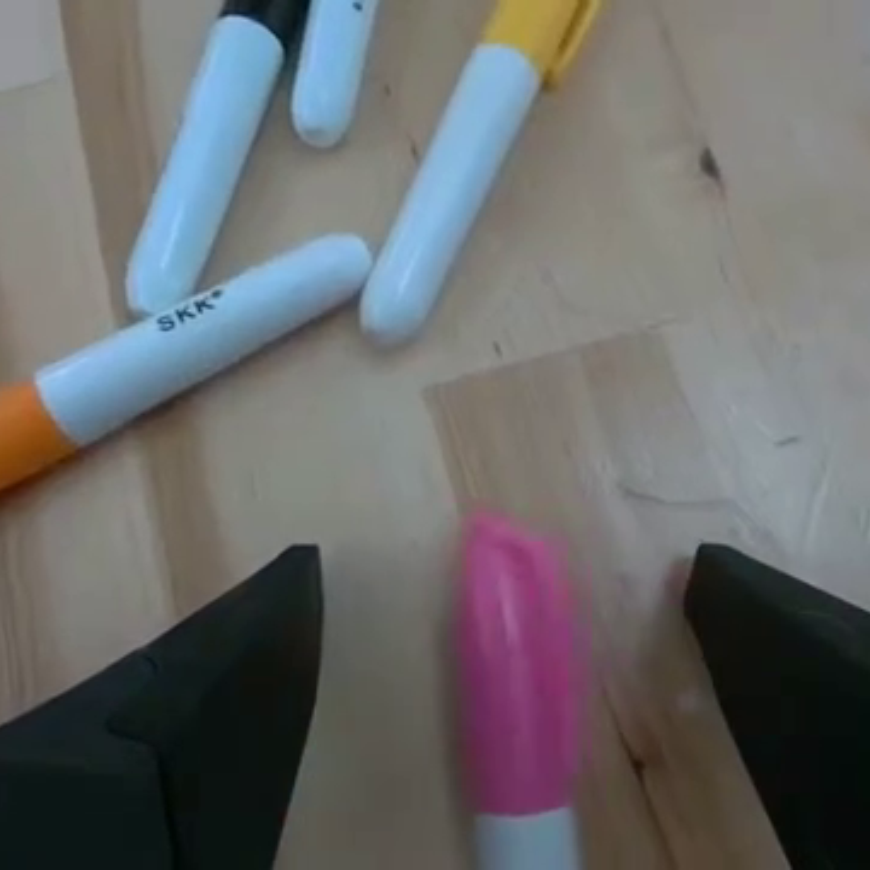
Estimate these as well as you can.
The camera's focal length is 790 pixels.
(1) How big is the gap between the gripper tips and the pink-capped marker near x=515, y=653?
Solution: 1.3 cm
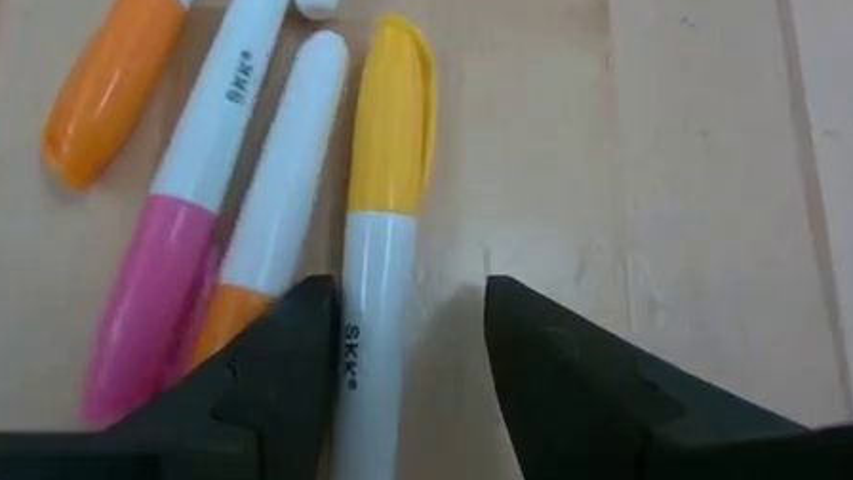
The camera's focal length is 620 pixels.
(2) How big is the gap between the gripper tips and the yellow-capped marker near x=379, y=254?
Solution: 2.2 cm
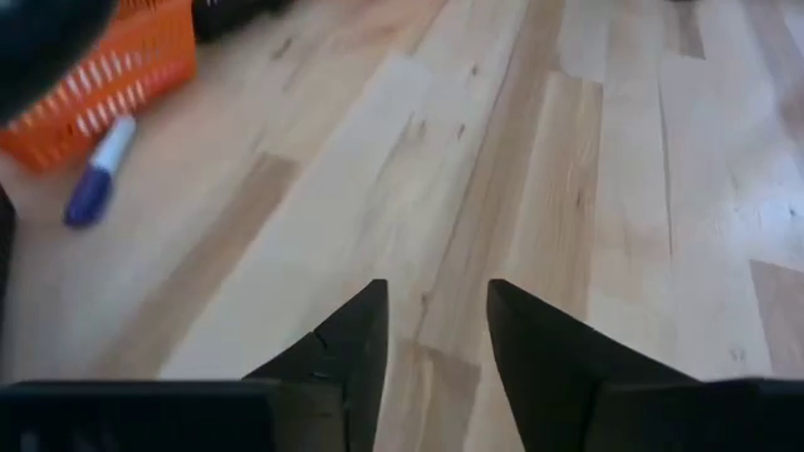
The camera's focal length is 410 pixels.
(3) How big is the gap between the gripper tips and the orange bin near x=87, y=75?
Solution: 24.6 cm
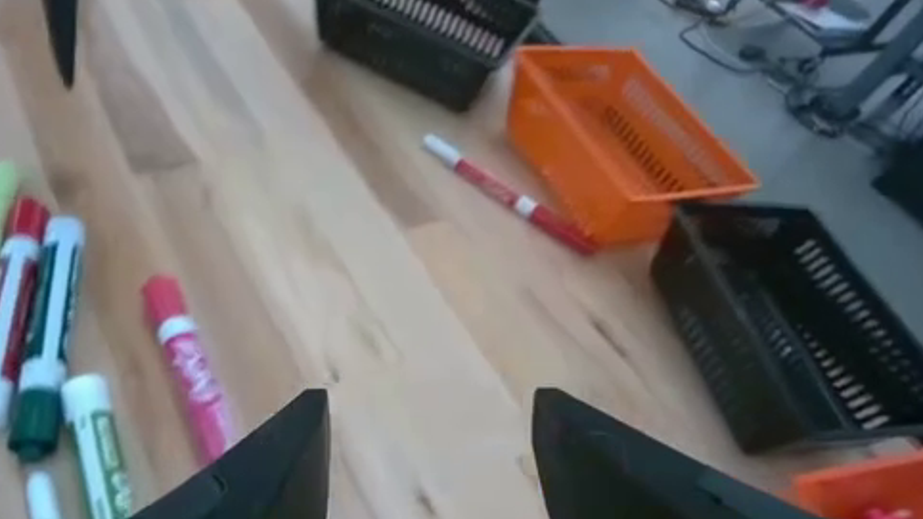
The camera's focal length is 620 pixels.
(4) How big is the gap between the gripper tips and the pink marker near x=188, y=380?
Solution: 18.5 cm
